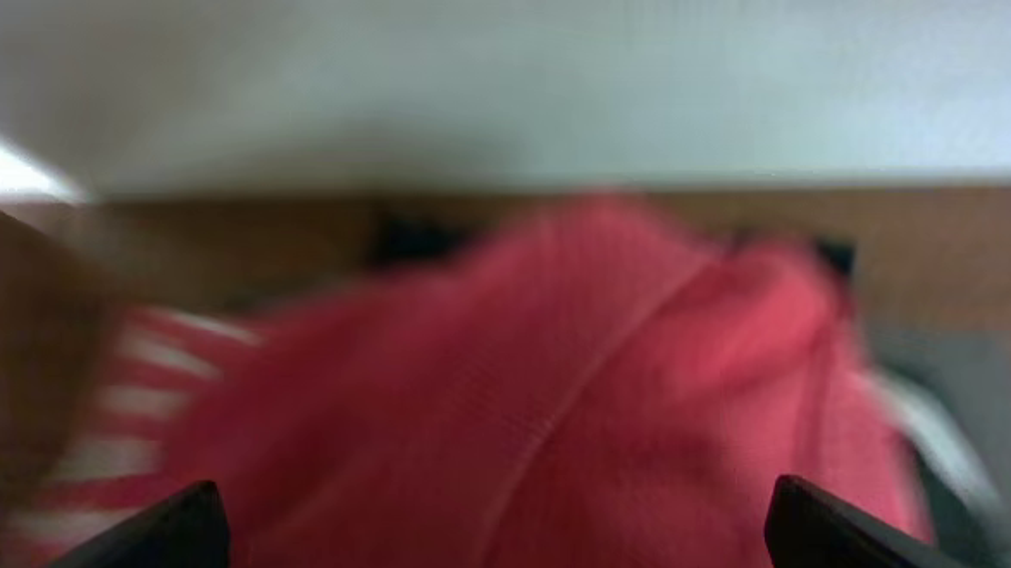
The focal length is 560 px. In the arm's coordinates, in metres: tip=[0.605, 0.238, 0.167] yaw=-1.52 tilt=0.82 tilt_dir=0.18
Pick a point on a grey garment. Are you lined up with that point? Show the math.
Grey garment: at (956, 362)
Going straight down, the gripper lands at: (547, 514)
Offset right in the image: about 0.190 m
Offset up in the image: about 0.066 m
Image right, in the arm's axes = (cos(yaw), sin(yaw)) = (cos(-1.52), sin(-1.52)) = (0.051, -0.999)
Image up, in the arm's axes = (-sin(yaw), cos(yaw)) = (0.999, 0.051)
Move = offset right * image right + offset up * image up = 0.190 * (0.051, -0.999) + 0.066 * (0.999, 0.051) = (0.076, -0.186) m
Goal = tip + move = (0.605, 0.238) + (0.076, -0.186) = (0.681, 0.052) m
Distance to move = sqrt(0.076^2 + (-0.186)^2) = 0.201 m
Lined up (within 0.02 m)? 0.201 >= 0.02, so no
